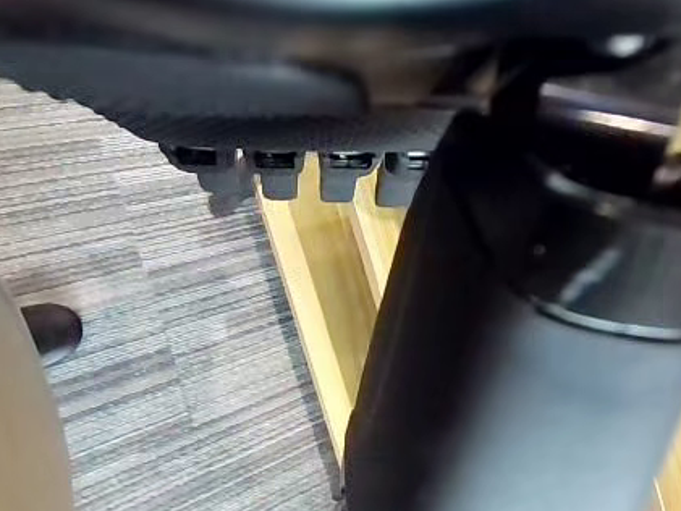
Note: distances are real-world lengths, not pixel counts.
The Euclidean distance from the spot at pixel (28, 47) to the spot at pixel (224, 429) measures 55.6 centimeters.
The camera sees the spot at pixel (224, 429) at a depth of 54.7 centimeters.
The spot at pixel (133, 409) is at a depth of 50.6 centimeters.
Along the camera's viewing axis, the spot at pixel (28, 47) is 4.9 centimeters out.
The z-distance from the camera to the spot at pixel (101, 167) is 51.8 centimeters.
The segment joining the spot at pixel (565, 437) and the spot at pixel (133, 409) has a length of 54.3 centimeters.
